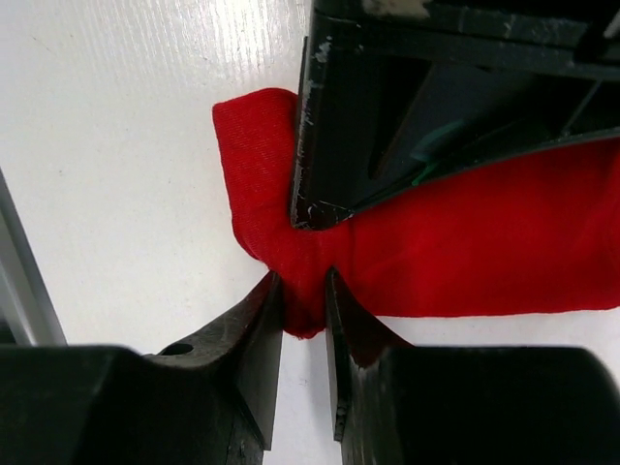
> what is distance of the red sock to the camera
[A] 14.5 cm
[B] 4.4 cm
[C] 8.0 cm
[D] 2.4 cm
[A]
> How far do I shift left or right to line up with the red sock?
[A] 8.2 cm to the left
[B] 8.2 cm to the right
[B]
